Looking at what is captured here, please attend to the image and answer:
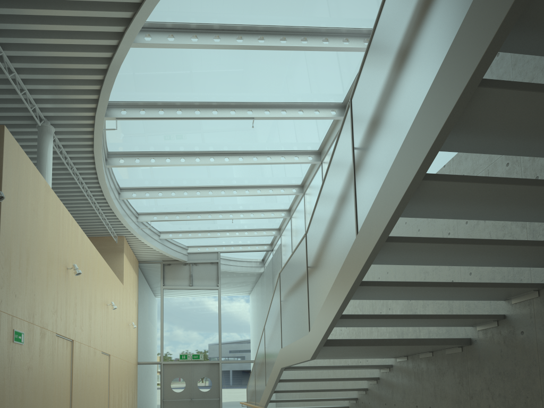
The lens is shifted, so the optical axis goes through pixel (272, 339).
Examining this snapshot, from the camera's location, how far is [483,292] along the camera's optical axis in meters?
3.52

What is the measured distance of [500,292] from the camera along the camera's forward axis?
11.6 feet

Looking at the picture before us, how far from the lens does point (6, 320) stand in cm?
498

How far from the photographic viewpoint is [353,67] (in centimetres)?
705

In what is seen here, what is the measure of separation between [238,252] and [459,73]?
582 inches

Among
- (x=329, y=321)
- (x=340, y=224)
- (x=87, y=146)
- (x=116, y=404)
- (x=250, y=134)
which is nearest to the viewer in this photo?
(x=340, y=224)

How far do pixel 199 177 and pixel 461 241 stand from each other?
879 cm

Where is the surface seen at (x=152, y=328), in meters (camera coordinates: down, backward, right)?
(-0.36, -15.49, -4.11)

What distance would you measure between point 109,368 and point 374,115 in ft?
30.6

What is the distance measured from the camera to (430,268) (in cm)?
511

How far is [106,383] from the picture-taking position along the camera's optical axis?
10.4 metres

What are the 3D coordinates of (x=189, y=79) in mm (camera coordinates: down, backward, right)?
(-4010, -6969, -1276)

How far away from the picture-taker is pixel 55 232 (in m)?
6.71

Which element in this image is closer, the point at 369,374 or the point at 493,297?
the point at 493,297

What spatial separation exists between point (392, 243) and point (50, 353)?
5.42 m

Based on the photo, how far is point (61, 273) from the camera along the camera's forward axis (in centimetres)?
697

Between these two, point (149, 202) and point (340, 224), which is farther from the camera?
point (149, 202)

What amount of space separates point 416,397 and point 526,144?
3668mm

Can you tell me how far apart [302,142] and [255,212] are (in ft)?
12.8

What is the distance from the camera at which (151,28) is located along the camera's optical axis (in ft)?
19.3

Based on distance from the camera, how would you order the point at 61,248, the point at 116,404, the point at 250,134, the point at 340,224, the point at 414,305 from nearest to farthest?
1. the point at 340,224
2. the point at 414,305
3. the point at 61,248
4. the point at 250,134
5. the point at 116,404

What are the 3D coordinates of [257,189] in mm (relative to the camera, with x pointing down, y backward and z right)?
(-3720, -11255, -364)

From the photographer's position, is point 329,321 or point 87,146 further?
point 87,146
